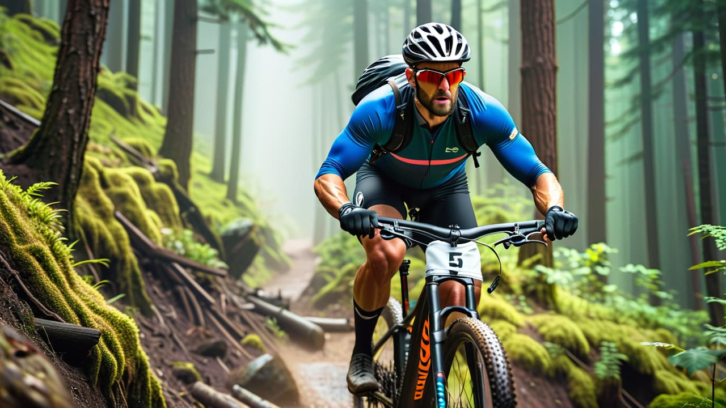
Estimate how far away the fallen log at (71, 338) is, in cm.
276.0
